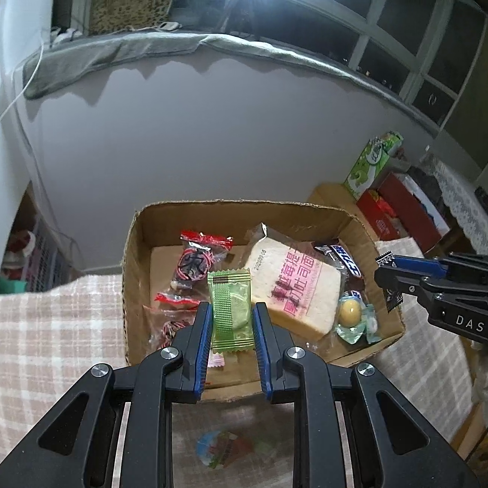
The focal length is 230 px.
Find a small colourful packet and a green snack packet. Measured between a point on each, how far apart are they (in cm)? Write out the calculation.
Small colourful packet: at (225, 448), depth ~ 13.8 cm
Green snack packet: at (230, 307), depth ~ 12.5 cm
Gap in the image plane ~ 13.2 cm
Depth gap = 13.8 - 12.5 = 1.3 cm
Straight-line distance = sqrt(gap in the image plane**2 + depth gap**2) = sqrt(13.2**2 + 1.3**2) = 13.3 cm
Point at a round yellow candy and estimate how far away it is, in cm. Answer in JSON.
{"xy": [349, 308], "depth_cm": 21.1}
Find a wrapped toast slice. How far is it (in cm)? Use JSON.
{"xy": [296, 285], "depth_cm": 21.2}
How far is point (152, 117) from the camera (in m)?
0.457
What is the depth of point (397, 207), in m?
0.684
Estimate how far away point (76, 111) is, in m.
0.365
